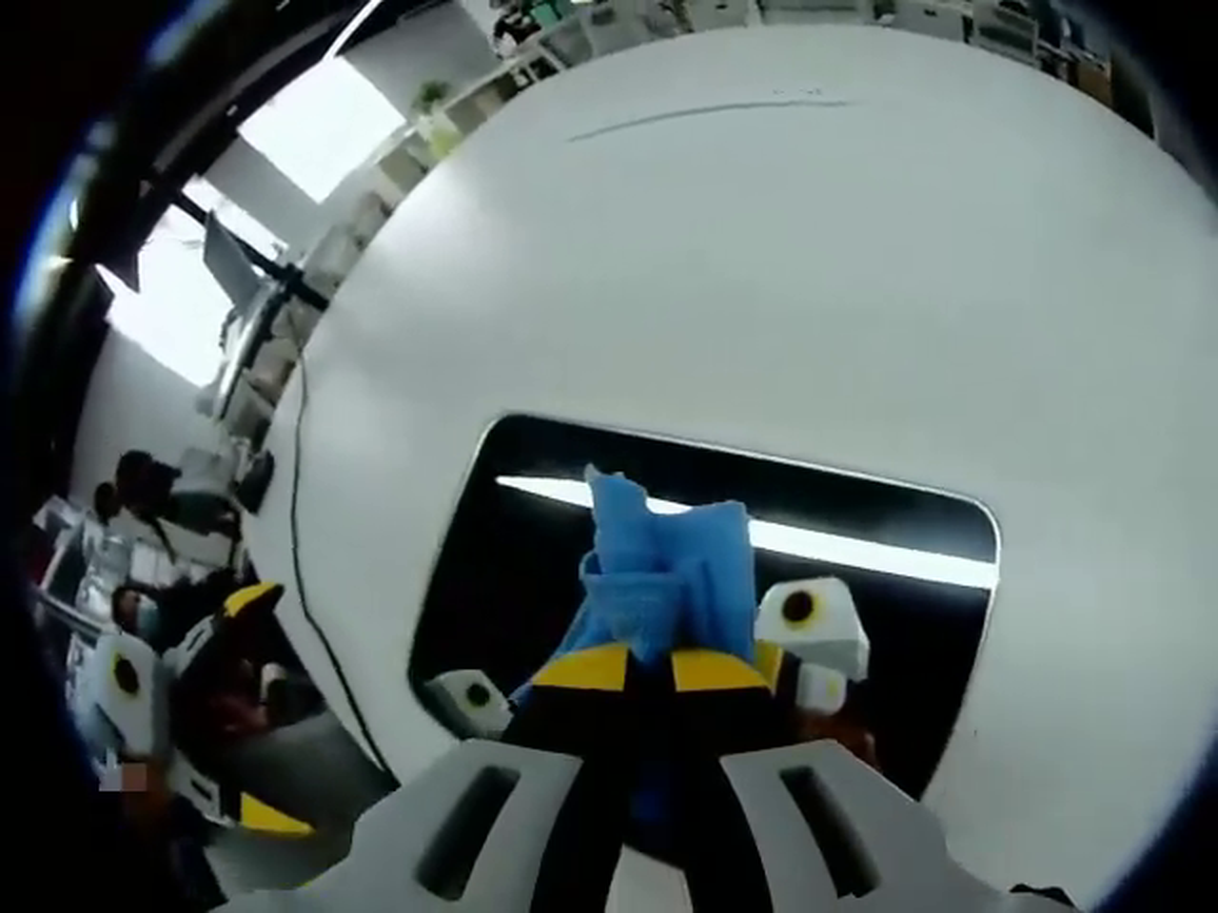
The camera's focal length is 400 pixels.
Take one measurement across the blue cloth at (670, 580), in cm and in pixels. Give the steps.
Real size ≈ 5.1 cm
Opposite edges: (581, 564), (753, 596)
Apparent size = √((753 - 581)² + (596 - 564)²) = 175 px
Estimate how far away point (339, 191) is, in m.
2.449
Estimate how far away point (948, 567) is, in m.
0.099
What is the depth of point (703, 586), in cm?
10.7
